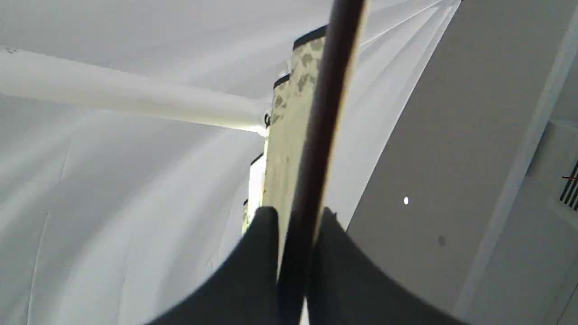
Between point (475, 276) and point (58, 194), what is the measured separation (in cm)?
319.8

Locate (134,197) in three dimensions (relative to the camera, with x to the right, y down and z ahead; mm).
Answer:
(-458, 181, 1249)

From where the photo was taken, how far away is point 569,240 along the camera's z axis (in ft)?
10.433

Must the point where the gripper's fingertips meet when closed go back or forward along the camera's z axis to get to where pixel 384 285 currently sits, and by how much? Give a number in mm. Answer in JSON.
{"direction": "back", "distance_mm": 48}

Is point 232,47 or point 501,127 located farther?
point 501,127

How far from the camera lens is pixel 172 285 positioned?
1413mm

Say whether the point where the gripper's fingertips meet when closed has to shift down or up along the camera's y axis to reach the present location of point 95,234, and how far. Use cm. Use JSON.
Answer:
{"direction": "down", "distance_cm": 26.3}

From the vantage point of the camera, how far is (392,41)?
1.237m

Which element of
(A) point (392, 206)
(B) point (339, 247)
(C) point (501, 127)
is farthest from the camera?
(A) point (392, 206)

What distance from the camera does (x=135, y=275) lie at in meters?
1.349

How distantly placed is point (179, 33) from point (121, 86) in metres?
0.904

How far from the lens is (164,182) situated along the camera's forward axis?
126.3 centimetres

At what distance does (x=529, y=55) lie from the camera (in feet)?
9.072

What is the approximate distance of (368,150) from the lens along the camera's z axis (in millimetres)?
1408

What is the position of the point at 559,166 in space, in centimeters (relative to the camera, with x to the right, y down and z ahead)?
(205.1, 20.7, 305.8)

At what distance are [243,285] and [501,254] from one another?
372.7 centimetres

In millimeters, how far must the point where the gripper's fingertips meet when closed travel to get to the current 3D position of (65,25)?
1063

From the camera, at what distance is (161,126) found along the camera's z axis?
46.90 inches

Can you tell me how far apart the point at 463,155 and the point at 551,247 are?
100.2 cm

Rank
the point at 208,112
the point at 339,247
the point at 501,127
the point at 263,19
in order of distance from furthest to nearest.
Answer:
1. the point at 501,127
2. the point at 263,19
3. the point at 208,112
4. the point at 339,247

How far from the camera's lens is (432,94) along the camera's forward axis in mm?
3253

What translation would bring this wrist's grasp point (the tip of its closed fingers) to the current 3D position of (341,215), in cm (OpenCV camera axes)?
(20.6, 25.0, 136.8)

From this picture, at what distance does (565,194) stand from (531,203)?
0.233m

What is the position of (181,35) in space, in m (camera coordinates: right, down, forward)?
(-0.282, -0.283, 1.118)

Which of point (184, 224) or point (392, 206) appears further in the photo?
point (392, 206)

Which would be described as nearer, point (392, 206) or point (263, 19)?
point (263, 19)

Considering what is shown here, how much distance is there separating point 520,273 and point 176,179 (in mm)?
3155
